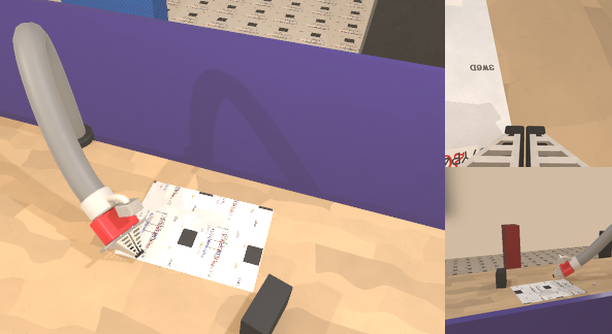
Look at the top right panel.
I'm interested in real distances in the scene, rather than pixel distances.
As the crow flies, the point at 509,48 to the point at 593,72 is 0.083 m.
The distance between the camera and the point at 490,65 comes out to 0.132 m.
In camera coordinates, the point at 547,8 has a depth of 0.200 m.
